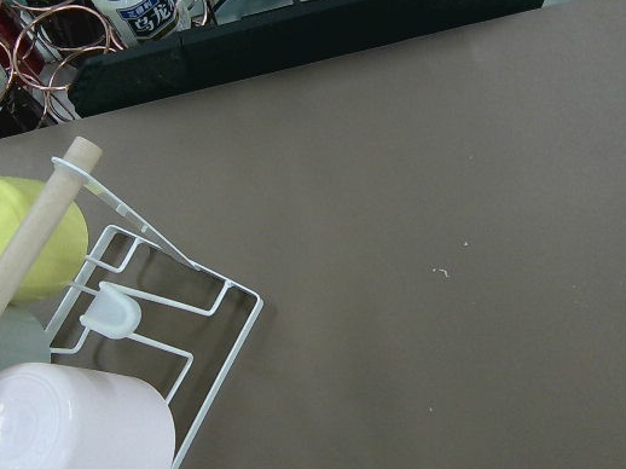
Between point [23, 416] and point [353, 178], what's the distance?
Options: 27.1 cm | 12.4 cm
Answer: 27.1 cm
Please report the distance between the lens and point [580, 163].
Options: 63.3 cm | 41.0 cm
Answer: 41.0 cm
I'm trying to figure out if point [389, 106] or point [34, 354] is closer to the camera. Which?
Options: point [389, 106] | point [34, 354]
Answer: point [34, 354]
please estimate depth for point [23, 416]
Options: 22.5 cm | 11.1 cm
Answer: 22.5 cm
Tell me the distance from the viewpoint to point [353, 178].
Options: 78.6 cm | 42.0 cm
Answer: 42.0 cm
